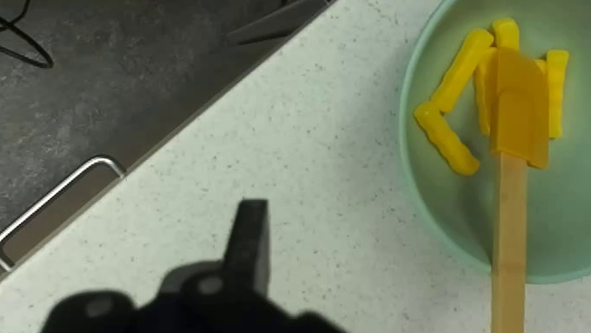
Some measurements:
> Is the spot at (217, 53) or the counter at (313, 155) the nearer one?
The counter at (313, 155).
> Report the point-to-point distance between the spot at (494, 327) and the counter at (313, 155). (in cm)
14.4 cm.
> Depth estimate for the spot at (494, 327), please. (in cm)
31.8 cm.
